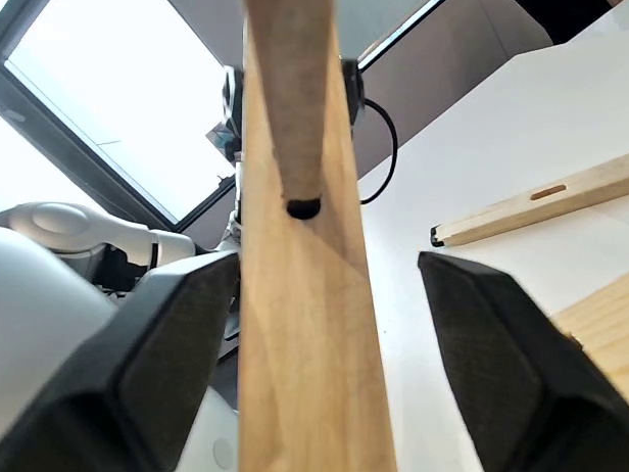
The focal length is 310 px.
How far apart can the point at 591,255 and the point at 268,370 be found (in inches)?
11.63

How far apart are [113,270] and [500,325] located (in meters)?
0.322

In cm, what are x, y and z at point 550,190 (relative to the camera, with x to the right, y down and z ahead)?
(24.2, -4.6, 31.8)

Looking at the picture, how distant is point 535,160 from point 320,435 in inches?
17.91

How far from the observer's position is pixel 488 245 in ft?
1.121

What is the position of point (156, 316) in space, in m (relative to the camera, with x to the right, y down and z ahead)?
(-0.031, 0.016, 0.060)

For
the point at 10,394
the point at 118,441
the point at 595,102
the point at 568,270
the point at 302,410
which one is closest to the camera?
the point at 118,441

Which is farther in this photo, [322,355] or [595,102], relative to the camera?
[595,102]

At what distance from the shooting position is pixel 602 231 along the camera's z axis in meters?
0.261

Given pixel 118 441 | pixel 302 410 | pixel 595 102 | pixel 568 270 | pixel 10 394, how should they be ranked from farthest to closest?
pixel 595 102
pixel 568 270
pixel 10 394
pixel 302 410
pixel 118 441

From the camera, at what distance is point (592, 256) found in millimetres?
249

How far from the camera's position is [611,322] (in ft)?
0.598

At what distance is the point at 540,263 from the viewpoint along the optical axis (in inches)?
11.02

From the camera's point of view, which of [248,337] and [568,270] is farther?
[568,270]

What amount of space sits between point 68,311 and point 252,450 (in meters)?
0.179

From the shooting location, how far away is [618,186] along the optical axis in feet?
0.887

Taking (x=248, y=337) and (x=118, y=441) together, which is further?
(x=248, y=337)

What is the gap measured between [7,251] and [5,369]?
74 millimetres

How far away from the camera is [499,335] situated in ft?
0.194

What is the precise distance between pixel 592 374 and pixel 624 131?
1.403 ft

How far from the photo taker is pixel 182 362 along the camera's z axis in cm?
6.8

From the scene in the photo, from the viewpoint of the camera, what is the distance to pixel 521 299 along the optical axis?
2.48 inches

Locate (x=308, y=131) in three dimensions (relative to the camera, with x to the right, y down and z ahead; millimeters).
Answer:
(-1, -26, 80)
